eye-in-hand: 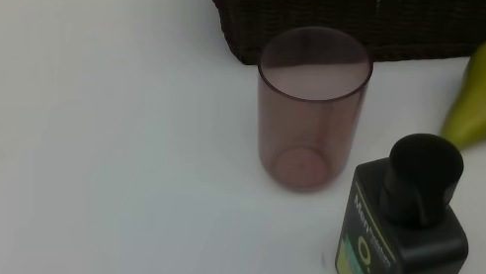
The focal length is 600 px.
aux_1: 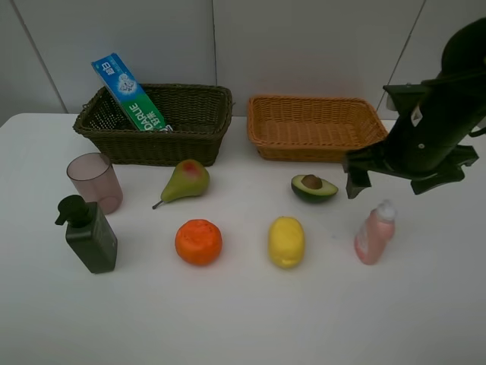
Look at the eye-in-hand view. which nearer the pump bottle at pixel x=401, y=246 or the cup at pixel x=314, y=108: the pump bottle
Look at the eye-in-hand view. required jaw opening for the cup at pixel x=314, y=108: 0.062 m
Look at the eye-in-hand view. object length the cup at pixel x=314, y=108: 0.105 m
